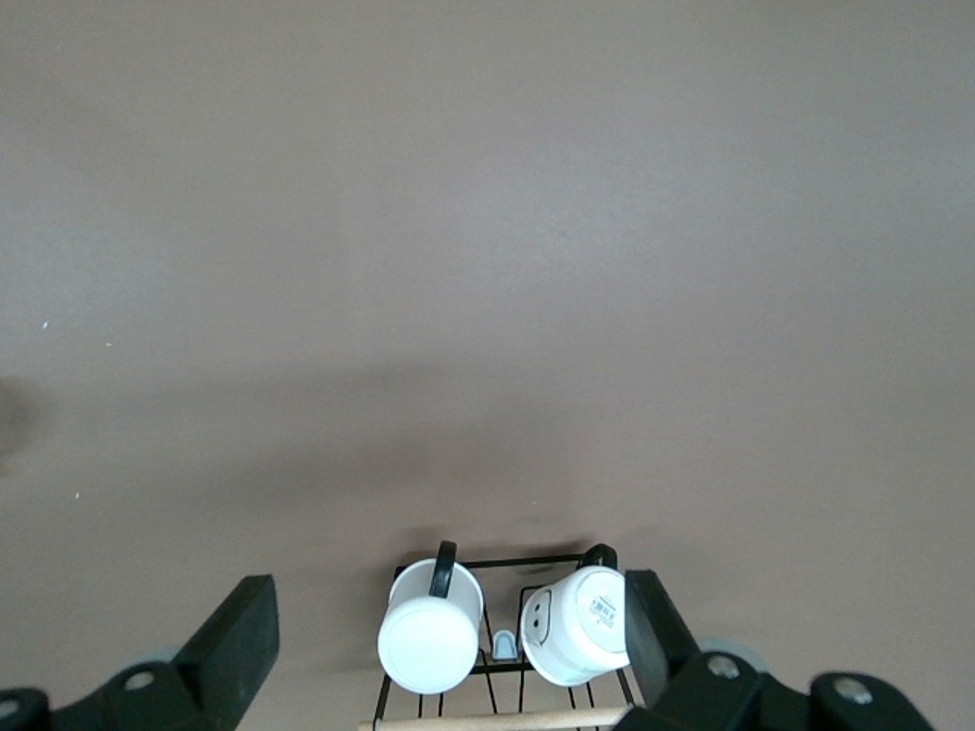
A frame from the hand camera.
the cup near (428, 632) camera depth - 512 mm
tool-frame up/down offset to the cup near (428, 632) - 210 mm down
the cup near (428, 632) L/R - left
